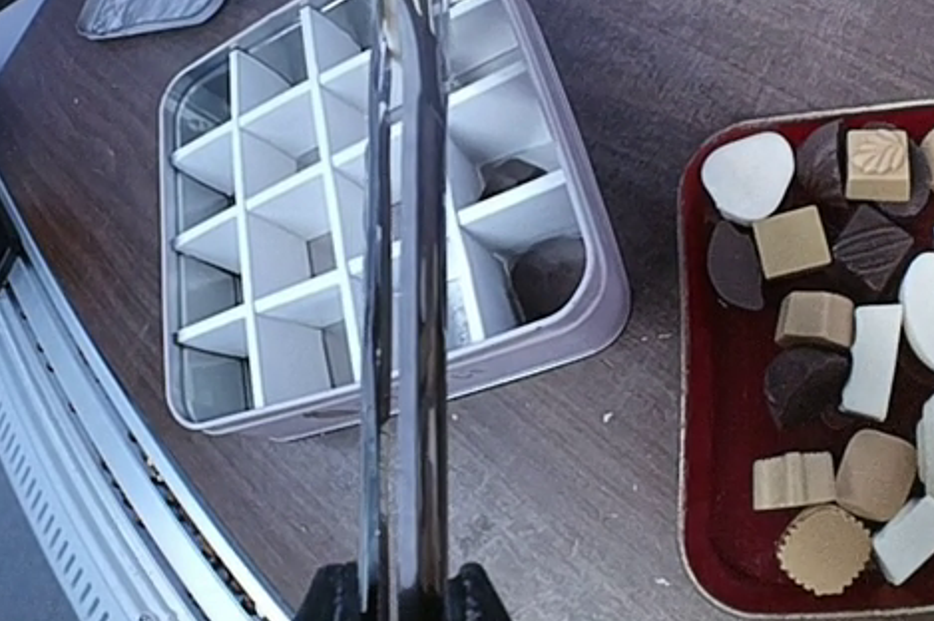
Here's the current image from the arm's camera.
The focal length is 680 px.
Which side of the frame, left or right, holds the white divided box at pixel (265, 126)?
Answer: Left
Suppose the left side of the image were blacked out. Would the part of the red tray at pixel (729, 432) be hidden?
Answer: No
